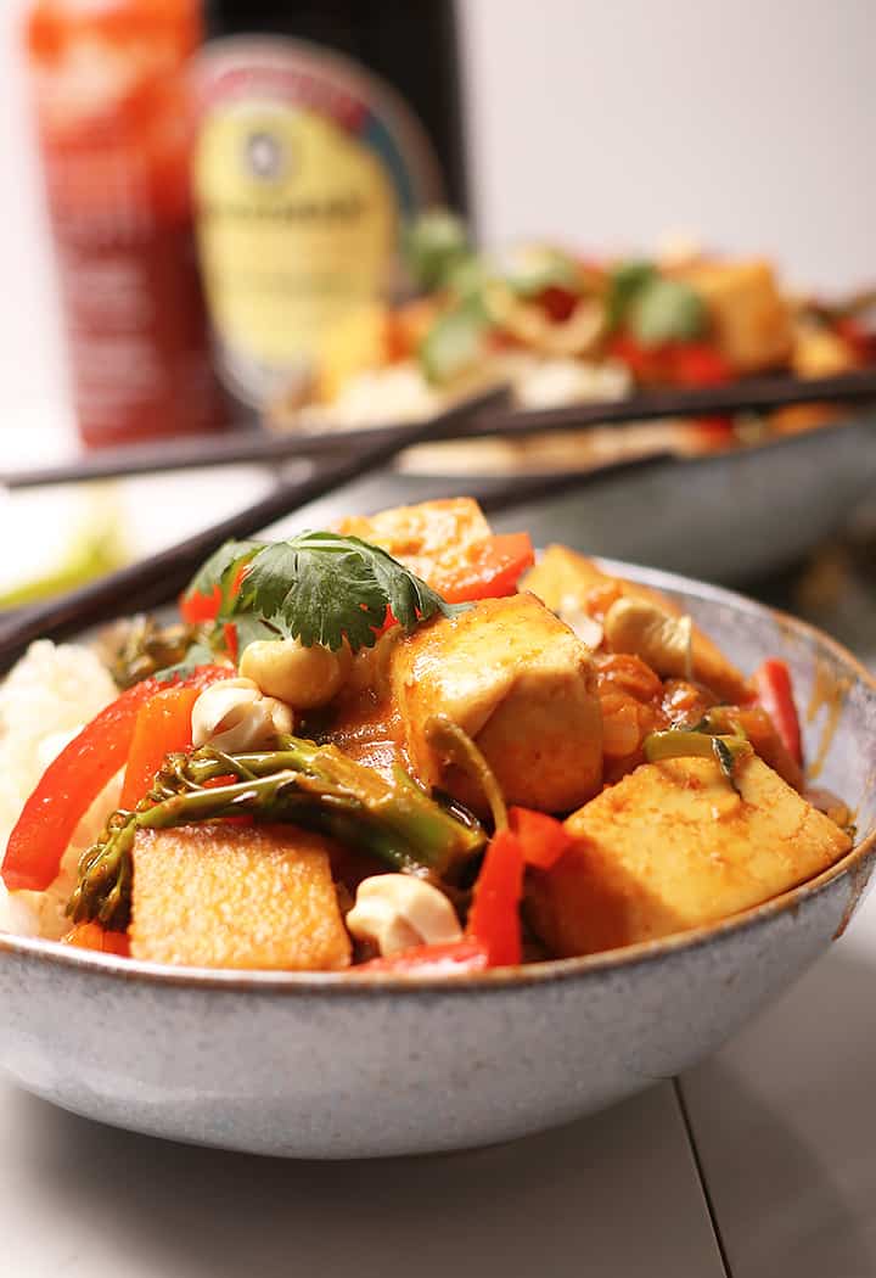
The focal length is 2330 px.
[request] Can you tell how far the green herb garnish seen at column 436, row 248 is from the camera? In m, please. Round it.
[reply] It's about 0.64 m away.
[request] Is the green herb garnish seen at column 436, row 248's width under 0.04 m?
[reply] Yes.
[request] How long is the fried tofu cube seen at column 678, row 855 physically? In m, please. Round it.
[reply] Estimated 0.04 m.
